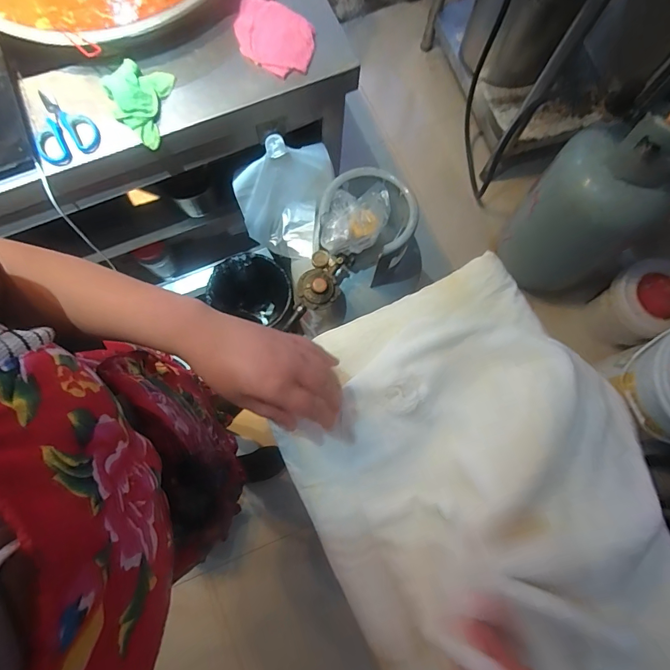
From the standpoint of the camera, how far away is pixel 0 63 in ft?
2.237

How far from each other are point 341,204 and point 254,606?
1.275 m

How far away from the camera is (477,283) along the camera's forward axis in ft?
1.662

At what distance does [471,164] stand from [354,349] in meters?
1.512

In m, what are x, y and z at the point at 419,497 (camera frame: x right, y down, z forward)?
(0.093, 0.183, 0.441)

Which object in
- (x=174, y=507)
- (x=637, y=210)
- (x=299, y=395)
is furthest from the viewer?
(x=637, y=210)

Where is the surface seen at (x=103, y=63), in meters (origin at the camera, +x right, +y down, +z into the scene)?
(-0.408, -0.473, 0.711)

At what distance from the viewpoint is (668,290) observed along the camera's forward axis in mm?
1284

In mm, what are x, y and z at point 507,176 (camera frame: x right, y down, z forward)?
(671, -616, 1661)

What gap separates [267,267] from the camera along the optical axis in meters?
1.196

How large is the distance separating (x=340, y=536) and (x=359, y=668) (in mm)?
1182

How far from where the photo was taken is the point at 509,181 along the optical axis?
1.627m

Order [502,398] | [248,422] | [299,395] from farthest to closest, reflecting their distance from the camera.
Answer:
[248,422] > [502,398] > [299,395]

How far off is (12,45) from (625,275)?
1593mm

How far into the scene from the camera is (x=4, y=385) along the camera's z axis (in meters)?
0.203

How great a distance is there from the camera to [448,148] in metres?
1.824

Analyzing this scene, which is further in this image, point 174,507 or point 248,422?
point 248,422

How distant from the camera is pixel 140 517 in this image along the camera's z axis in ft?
0.824

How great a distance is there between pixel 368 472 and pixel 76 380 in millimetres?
313

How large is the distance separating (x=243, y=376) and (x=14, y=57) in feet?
2.596

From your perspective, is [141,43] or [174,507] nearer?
[174,507]

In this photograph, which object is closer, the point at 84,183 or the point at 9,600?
the point at 9,600

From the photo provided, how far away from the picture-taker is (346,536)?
17.45 inches
